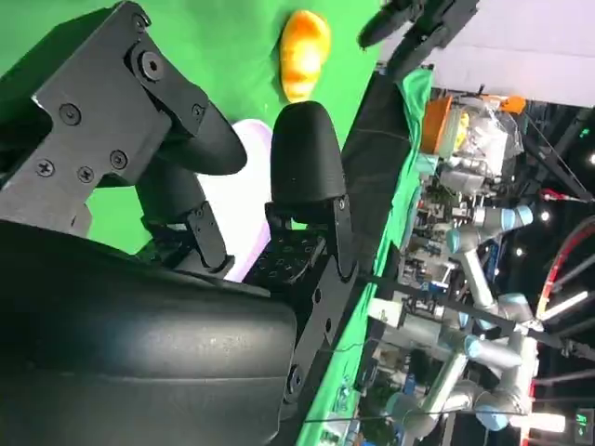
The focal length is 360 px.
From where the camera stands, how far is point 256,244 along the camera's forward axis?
402 mm

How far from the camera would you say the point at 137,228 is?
26.7cm

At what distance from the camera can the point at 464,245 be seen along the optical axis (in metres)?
1.177

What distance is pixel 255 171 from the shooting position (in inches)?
15.29
